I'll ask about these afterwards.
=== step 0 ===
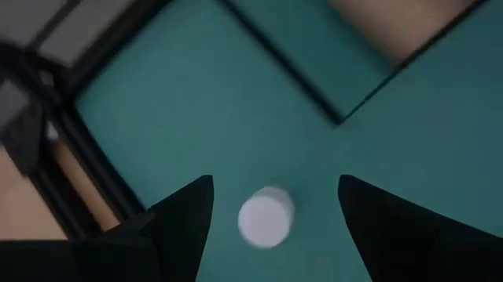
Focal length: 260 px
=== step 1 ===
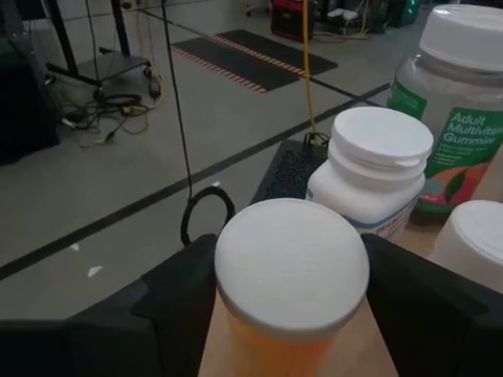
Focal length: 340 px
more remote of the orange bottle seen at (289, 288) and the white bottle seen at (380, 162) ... white bottle
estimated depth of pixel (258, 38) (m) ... 3.649
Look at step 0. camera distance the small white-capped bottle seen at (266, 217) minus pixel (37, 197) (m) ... -0.082
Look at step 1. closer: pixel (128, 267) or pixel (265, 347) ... pixel (265, 347)
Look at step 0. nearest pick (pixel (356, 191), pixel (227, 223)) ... pixel (356, 191)
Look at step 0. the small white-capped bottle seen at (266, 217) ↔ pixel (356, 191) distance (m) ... 0.067
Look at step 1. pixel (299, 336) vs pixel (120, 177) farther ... pixel (120, 177)
